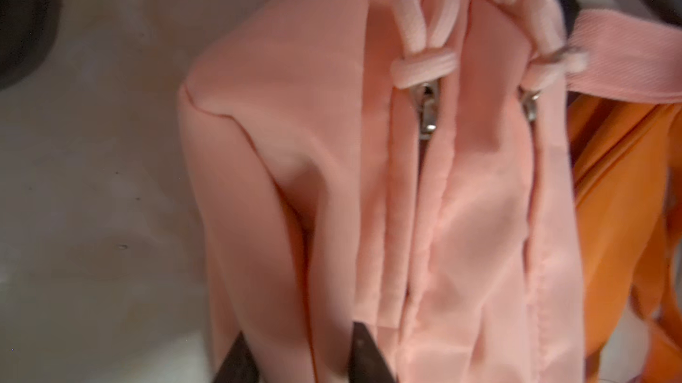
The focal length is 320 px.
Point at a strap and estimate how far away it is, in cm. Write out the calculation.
Location: (653, 62)
Edges: (652, 103), (668, 25)
Span in the image = √((668 - 652)² + (103 - 25)²) = 80 px
Real span ≈ 3.9 cm
Depth = focal length · real span / span in the image = 320 · 3.9 / 80 = 15.6 cm
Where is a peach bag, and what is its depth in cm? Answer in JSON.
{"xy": [441, 259], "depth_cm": 8.9}
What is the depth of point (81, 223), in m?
0.08
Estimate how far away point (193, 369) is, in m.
0.10
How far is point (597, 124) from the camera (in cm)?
16.5
